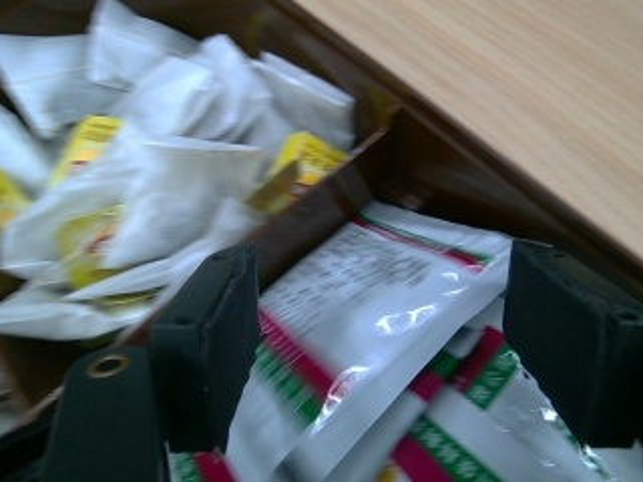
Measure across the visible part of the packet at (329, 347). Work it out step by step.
Actual span ≈ 8.3 cm
Edges: (227, 456), (447, 224)
Span in pixels = √((447 − 227)² + (456 − 224)²) = 320 px
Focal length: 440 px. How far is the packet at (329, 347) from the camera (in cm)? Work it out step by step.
Depth = focal length × actual span ÷ span in pixels = 440 × 8.3 ÷ 320 = 11.4 cm
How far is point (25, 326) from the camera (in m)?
0.114
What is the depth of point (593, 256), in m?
0.107
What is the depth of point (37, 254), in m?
0.124
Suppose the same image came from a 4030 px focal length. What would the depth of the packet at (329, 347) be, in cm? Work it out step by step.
Depth = focal length × actual span ÷ span in pixels = 4030 × 8.3 ÷ 320 = 104.5 cm
